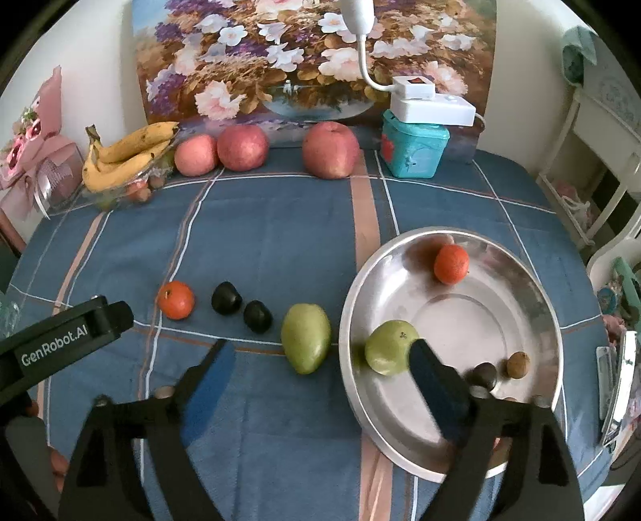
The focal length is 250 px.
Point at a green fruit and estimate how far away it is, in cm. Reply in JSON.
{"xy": [305, 332], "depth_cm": 16.8}
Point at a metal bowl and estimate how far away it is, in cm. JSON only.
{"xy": [497, 314], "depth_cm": 20.2}
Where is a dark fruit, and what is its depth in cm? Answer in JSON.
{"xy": [225, 299], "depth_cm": 19.7}
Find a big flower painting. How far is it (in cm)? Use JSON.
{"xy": [268, 83], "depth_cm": 27.3}
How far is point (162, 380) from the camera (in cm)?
17.1
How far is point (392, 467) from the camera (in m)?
0.138
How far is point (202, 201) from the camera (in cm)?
28.5
